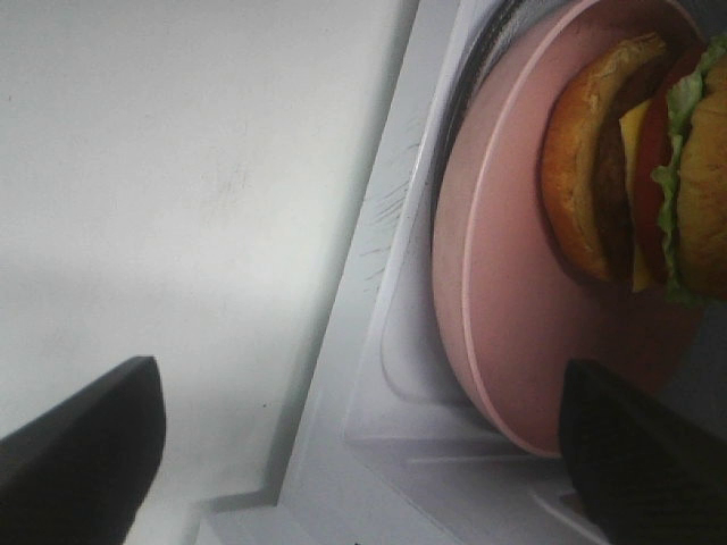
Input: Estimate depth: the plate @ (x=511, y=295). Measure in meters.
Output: 0.25
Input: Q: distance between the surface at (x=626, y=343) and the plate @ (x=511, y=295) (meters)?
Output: 0.09
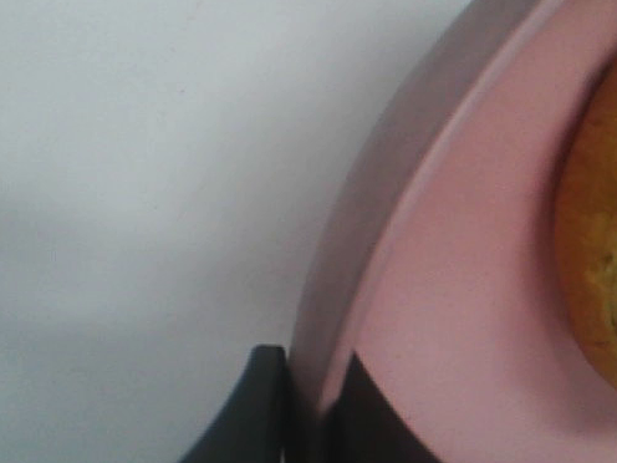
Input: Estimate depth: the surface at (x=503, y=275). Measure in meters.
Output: 0.12
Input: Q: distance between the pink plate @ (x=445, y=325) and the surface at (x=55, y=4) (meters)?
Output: 0.12
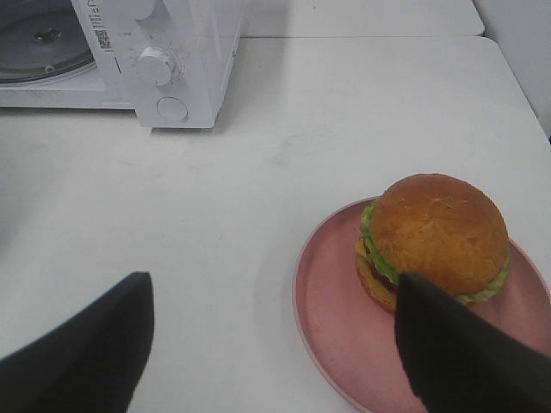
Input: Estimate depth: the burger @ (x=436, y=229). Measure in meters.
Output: 0.31
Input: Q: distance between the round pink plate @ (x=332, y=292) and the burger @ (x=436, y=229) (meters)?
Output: 0.12
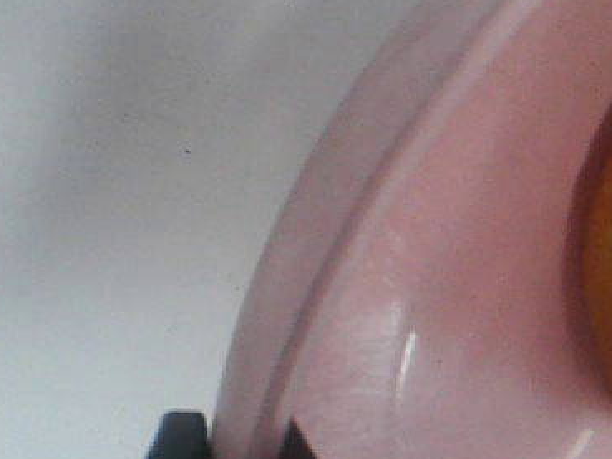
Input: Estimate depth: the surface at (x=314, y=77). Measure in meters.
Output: 0.22
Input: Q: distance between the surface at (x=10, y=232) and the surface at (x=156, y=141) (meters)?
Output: 0.04
